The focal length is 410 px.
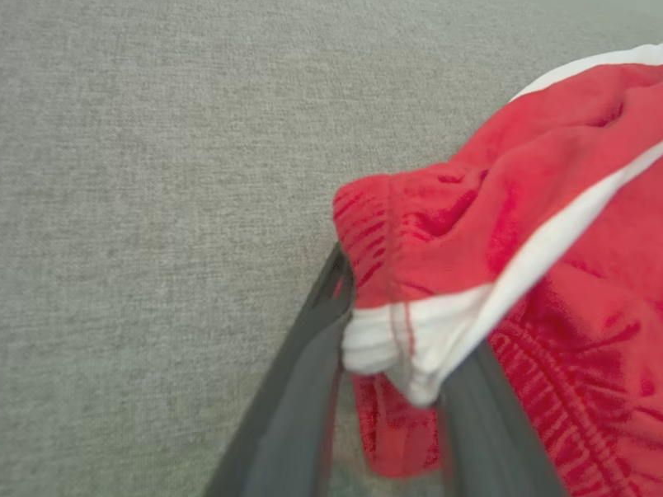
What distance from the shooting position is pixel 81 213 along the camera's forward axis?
0.121 meters

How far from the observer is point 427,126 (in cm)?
16.3

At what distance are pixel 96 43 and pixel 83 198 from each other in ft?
0.245

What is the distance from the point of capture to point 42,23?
159 millimetres

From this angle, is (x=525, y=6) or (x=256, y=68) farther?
(x=525, y=6)

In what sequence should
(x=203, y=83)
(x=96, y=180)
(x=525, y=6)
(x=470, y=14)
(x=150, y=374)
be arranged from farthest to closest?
1. (x=525, y=6)
2. (x=470, y=14)
3. (x=203, y=83)
4. (x=96, y=180)
5. (x=150, y=374)

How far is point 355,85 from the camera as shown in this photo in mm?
169

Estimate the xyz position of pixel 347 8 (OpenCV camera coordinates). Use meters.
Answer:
(0.008, -0.126, 0.204)

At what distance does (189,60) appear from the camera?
0.160 metres

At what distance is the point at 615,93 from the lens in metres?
0.175

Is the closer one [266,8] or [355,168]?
[355,168]

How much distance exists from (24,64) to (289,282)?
0.408 feet

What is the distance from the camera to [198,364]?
0.348 feet

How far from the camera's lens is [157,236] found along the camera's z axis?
0.121 m

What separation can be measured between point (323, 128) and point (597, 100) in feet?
0.423

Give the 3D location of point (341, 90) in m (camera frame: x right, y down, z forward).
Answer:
(0.004, -0.066, 0.165)

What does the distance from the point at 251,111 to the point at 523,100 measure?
0.117 metres

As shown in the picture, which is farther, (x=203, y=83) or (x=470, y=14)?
(x=470, y=14)

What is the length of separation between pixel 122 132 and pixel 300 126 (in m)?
0.059

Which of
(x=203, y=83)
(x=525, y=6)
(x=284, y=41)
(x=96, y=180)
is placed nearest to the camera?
(x=96, y=180)

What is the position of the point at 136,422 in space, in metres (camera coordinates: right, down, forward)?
(-0.045, 0.040, 0.098)

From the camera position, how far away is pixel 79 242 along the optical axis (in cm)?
11.7

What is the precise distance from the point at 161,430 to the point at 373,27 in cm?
19.3
